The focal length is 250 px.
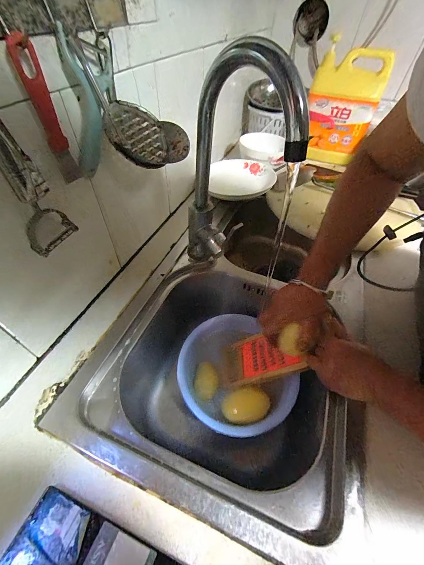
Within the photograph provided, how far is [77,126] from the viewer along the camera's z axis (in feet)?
0.98

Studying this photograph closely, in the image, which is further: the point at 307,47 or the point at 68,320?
the point at 307,47

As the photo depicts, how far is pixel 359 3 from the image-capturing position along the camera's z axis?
0.69m

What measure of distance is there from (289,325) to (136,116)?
1.224ft

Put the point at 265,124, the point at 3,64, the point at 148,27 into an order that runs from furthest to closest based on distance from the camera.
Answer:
the point at 265,124 → the point at 148,27 → the point at 3,64

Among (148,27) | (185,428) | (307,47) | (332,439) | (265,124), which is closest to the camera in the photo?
(332,439)

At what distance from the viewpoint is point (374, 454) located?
0.30m

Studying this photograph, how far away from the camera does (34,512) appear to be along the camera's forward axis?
243 mm

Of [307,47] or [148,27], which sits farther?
[307,47]

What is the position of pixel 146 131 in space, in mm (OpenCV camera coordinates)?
(-93, -215, 352)

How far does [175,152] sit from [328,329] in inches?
13.69

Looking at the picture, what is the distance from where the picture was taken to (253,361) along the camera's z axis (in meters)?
0.47

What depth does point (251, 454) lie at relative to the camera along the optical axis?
1.446 ft

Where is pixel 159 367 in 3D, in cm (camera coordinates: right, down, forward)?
(-10.9, 17.8, 51.5)

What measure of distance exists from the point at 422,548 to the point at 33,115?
573mm

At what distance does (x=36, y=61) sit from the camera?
0.757 ft

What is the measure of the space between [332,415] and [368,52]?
0.83m

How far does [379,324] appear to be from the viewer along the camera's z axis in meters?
0.41

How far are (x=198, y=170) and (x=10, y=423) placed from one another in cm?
41.6

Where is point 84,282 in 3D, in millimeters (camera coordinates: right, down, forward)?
(-199, -1, 386)

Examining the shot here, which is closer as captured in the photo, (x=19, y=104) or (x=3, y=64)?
(x=3, y=64)

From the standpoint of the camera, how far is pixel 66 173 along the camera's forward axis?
0.952 ft

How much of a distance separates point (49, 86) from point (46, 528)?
436 millimetres
